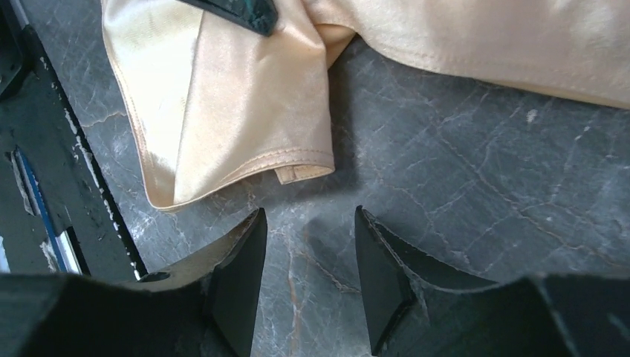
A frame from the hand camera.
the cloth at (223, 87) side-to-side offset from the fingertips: 44 millimeters left
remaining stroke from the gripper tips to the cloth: 59 millimeters
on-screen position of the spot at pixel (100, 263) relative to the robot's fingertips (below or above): below
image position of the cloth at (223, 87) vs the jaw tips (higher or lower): higher
